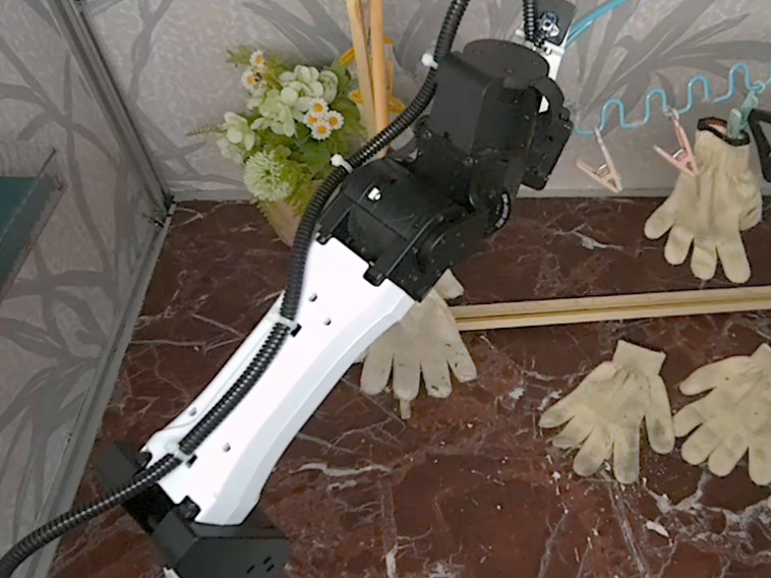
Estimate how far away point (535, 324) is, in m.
1.082
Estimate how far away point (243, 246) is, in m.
1.176
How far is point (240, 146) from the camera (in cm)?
92.3
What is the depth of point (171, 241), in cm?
117.5
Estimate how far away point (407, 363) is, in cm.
84.7
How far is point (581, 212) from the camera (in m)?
1.219
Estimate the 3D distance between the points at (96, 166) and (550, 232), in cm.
68.8
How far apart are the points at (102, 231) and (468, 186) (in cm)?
84.2
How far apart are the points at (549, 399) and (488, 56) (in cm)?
61.7
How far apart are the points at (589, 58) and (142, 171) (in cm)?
71.1
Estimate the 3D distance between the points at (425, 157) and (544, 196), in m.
0.756
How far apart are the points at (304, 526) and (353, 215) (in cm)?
55.4
